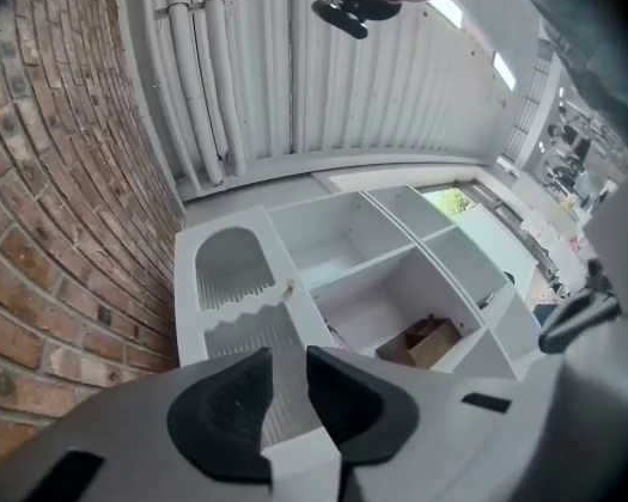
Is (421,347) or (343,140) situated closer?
(421,347)

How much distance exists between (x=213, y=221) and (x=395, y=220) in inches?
23.59

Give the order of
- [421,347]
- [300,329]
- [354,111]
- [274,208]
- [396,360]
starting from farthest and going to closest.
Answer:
[354,111], [274,208], [396,360], [421,347], [300,329]

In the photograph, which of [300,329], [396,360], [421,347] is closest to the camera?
[300,329]

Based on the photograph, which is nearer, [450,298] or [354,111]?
[450,298]

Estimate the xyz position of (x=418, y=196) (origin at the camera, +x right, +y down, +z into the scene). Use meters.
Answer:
(0.471, -0.248, 0.763)

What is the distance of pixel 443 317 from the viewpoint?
49.3cm

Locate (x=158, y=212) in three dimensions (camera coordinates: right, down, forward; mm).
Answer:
(-652, -180, 599)

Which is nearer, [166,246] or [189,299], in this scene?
[189,299]

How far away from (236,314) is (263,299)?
0.066 m

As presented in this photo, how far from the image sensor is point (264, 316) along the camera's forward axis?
0.365 meters

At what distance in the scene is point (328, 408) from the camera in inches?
2.82

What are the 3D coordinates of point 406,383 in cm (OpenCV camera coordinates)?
(3.6, 4.8, 5.5)

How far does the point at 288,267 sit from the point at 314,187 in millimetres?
1080

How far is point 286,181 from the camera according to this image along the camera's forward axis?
1384 mm

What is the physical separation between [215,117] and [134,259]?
1.032 m

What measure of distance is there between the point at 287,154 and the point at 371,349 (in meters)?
1.505

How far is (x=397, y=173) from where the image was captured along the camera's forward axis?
1.832m

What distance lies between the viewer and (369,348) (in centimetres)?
53.7

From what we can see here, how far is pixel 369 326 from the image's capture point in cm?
58.6

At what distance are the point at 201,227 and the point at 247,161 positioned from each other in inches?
41.49

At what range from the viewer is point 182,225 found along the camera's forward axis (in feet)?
2.923

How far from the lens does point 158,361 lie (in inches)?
12.01
